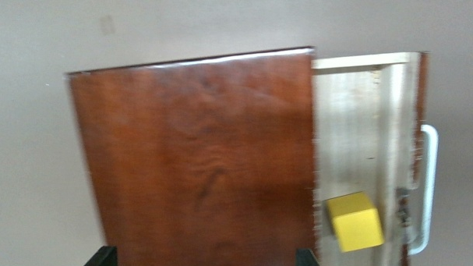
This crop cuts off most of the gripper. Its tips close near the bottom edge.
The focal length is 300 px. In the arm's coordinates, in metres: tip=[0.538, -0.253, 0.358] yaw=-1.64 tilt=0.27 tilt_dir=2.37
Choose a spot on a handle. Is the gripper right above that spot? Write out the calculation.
Handle: pixel (428, 129)
Spot straight below the gripper: (242, 157)
Error right in the image ≈ 0.200 m
Error up in the image ≈ 0.018 m
Image right, in the arm's axes = (cos(yaw), sin(yaw)) = (cos(-1.64), sin(-1.64)) = (-0.069, -0.998)
Image up, in the arm's axes = (-sin(yaw), cos(yaw)) = (0.998, -0.069)
Move = error right * image right + error up * image up = 0.200 * (-0.069, -0.998) + 0.018 * (0.998, -0.069) = (0.004, -0.201) m
Goal = tip + move = (0.538, -0.253) + (0.004, -0.201) = (0.542, -0.454) m
Length of the move = sqrt(0.004^2 + (-0.201)^2) = 0.201 m
Lined up (within 0.02 m)? 0.201 >= 0.02, so no
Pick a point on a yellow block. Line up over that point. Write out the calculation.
Yellow block: pixel (354, 215)
Spot straight below the gripper: (242, 157)
Error right in the image ≈ 0.125 m
Error up in the image ≈ -0.080 m
Image right, in the arm's axes = (cos(yaw), sin(yaw)) = (cos(-1.64), sin(-1.64)) = (-0.069, -0.998)
Image up, in the arm's axes = (-sin(yaw), cos(yaw)) = (0.998, -0.069)
Move = error right * image right + error up * image up = 0.125 * (-0.069, -0.998) + (-0.080) * (0.998, -0.069) = (-0.088, -0.119) m
Goal = tip + move = (0.538, -0.253) + (-0.088, -0.119) = (0.450, -0.372) m
Length of the move = sqrt((-0.088)^2 + (-0.119)^2) = 0.148 m
Already lined up (within 0.02 m)? 0.148 >= 0.02, so no
